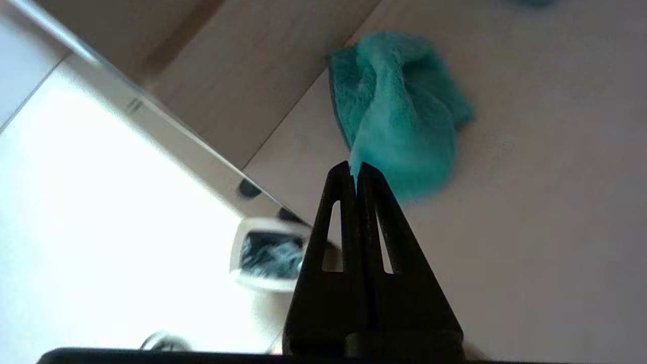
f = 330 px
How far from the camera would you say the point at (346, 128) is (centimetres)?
30.3 centimetres.
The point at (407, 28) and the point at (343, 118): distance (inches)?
5.7 inches.
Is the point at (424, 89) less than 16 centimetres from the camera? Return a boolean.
False
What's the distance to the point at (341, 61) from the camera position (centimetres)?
31.8 centimetres.
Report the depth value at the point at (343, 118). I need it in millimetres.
305 millimetres.
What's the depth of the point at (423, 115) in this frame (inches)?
10.7 inches.
